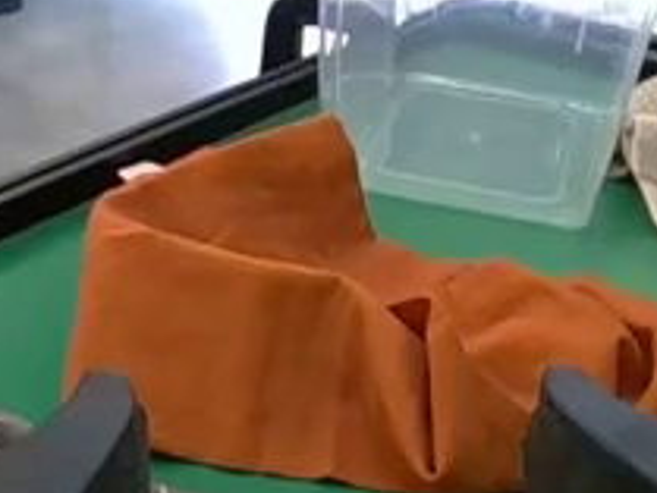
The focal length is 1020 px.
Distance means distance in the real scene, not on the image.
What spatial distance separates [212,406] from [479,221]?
8.86 inches

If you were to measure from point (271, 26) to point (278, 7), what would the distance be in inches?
0.61

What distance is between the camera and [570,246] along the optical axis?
506mm

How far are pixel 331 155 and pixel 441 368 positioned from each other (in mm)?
145

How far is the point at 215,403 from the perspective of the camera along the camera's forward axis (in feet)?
1.13

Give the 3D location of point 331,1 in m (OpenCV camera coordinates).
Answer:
(0.000, -0.120, 0.499)

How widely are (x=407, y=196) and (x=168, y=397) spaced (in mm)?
232

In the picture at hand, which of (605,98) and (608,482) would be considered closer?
(608,482)

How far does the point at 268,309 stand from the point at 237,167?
0.301ft

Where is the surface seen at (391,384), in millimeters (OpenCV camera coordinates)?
(19, 45, 333)

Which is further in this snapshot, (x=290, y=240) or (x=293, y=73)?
(x=293, y=73)

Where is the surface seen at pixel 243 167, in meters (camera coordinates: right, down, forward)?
(-0.036, -0.032, 0.417)

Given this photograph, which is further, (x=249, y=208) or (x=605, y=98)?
(x=605, y=98)

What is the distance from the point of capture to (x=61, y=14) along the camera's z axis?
3.55 meters

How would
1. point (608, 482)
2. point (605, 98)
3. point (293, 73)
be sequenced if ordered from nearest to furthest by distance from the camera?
point (608, 482) < point (605, 98) < point (293, 73)

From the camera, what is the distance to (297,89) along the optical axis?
25.73 inches

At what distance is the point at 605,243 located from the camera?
512 millimetres

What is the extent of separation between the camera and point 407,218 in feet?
1.72

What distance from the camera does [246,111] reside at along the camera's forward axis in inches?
24.43

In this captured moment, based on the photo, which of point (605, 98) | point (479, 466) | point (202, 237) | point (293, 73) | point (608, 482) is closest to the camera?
point (608, 482)

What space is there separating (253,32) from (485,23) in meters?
3.11

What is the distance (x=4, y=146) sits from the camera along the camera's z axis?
2516mm

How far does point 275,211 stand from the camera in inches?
16.84
